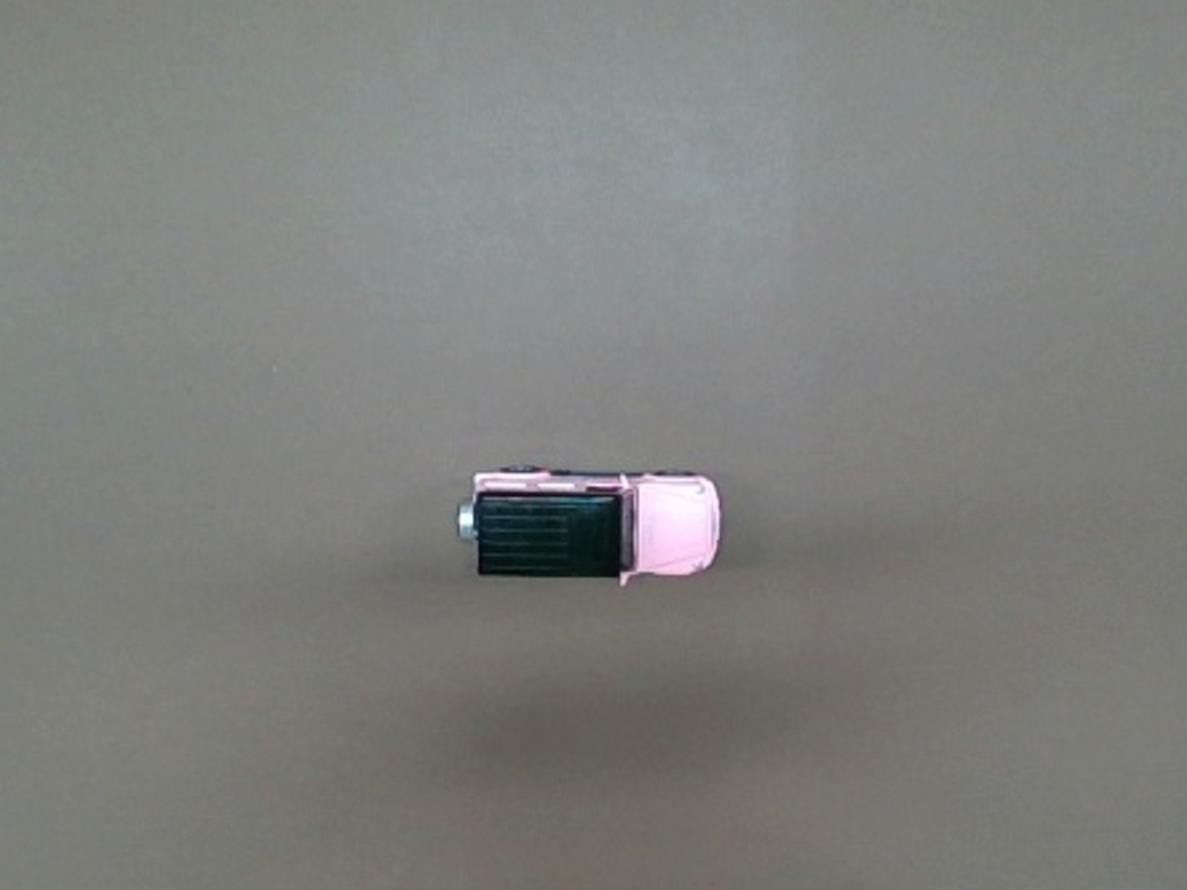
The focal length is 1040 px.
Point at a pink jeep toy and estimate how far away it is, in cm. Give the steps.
Pixel: (541, 522)
Edges: (458, 524), (717, 529)
Apparent size = sqrt((717 - 458)^2 + (529 - 524)^2) = 259 px
Physical size ≈ 12.8 cm
Distance from the camera = focal length * physical size / apparent size = 1040 * 12.8 / 259 = 51.4 cm
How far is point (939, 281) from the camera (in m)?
0.53
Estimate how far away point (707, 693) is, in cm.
57.3
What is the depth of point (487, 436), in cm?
54.4
